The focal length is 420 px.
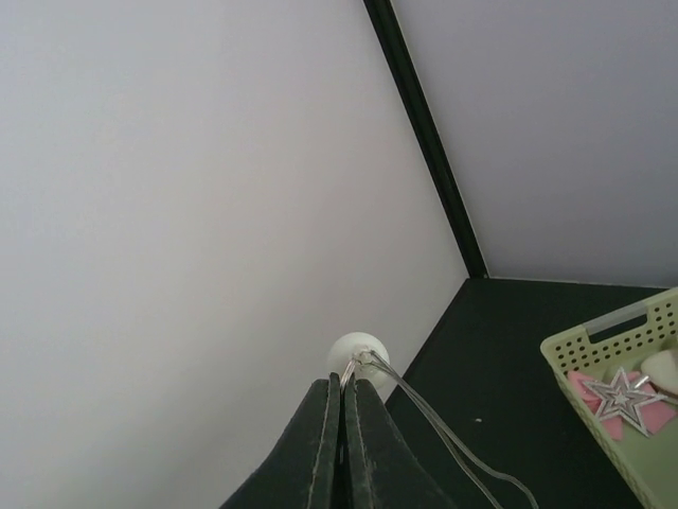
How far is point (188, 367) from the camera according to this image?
476mm

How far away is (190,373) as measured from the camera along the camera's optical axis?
0.478 metres

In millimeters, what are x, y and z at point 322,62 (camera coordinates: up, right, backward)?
(286, -26, -608)

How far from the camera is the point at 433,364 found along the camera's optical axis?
730 mm

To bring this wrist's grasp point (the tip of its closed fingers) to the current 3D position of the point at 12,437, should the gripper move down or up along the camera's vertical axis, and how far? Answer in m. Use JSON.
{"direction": "down", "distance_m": 0.127}

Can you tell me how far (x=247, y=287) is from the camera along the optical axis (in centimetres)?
52.8

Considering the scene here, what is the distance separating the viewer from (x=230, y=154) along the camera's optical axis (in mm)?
507

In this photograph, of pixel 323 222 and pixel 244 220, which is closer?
pixel 244 220

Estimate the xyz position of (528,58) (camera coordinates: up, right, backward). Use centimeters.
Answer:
(29.3, 27.8, -61.0)

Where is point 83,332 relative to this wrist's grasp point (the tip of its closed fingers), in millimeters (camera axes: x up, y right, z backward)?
(-40, -251, -306)

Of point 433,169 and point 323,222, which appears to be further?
point 433,169

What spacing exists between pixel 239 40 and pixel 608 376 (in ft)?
2.131

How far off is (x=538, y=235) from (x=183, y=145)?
640mm

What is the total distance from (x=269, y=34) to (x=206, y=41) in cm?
9.9

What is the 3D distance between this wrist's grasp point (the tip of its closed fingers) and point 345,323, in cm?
56.2

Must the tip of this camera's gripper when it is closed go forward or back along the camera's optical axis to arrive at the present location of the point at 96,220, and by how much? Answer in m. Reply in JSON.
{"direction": "forward", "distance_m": 0.311}

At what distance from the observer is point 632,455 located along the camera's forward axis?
18.66 inches

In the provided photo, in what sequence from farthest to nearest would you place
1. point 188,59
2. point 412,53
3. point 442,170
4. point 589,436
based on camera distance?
point 442,170, point 412,53, point 589,436, point 188,59

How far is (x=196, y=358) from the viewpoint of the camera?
483mm

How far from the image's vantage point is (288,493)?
0.166 ft

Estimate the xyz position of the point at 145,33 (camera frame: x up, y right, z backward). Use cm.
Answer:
(23.6, -20.5, -43.3)

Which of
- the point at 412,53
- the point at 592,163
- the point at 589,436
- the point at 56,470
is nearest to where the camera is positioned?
the point at 56,470

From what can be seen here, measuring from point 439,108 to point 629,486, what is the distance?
24.07 inches

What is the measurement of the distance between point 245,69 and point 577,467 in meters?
0.632

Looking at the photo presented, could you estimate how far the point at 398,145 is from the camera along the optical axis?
0.737m

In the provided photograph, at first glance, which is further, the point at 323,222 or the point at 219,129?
the point at 323,222

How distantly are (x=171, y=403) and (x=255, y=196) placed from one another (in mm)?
264
